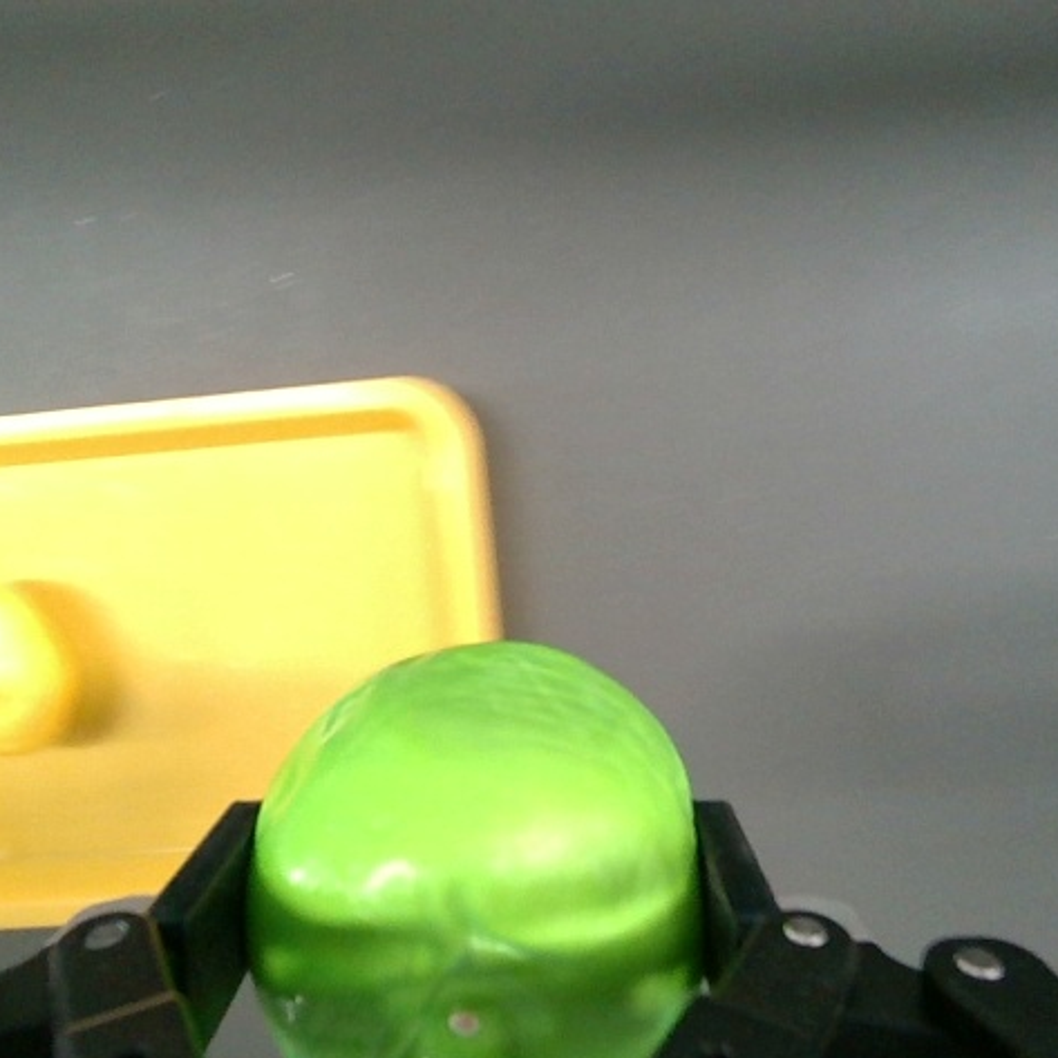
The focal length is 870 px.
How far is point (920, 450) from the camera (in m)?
0.43
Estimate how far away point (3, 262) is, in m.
0.44
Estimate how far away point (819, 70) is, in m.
0.41
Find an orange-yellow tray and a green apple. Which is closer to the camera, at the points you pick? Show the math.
Orange-yellow tray: at (99, 609), depth ≈ 45.5 cm
Green apple: at (473, 904), depth ≈ 12.5 cm
Compare the depths: 12.5 < 45.5
Answer: green apple
